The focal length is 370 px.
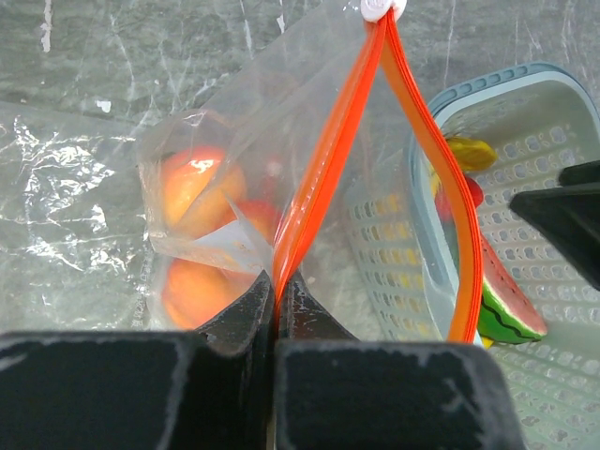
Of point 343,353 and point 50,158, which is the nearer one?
point 343,353

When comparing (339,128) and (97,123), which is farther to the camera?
(97,123)

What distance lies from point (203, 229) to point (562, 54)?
600 millimetres

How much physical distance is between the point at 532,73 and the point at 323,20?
0.777ft

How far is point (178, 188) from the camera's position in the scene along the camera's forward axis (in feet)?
1.065

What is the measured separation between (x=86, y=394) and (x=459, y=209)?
163mm

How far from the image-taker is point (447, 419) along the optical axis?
31mm

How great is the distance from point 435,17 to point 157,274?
0.465 m

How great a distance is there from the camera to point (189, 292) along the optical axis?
1.005ft

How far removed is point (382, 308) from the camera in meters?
0.383

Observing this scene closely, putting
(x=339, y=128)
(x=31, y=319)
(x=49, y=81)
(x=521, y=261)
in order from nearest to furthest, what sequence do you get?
1. (x=339, y=128)
2. (x=31, y=319)
3. (x=49, y=81)
4. (x=521, y=261)

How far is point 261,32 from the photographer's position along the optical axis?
0.394 meters

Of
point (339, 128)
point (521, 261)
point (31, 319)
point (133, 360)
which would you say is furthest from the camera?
point (521, 261)

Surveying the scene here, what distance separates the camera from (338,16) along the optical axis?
416mm

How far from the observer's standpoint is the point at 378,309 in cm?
39.4

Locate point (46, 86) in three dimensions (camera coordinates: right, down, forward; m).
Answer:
(-0.225, -0.125, 0.322)

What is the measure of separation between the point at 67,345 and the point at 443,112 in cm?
26.1

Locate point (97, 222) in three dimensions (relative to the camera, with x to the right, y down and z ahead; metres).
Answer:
(-0.180, -0.004, 0.325)

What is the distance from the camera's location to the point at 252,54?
1.277ft

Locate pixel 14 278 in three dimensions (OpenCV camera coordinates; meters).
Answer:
(-0.236, 0.043, 0.301)

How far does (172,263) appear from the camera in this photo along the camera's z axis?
1.052 ft

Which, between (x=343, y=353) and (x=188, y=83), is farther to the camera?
(x=188, y=83)

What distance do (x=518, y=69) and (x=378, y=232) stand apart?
0.162 meters
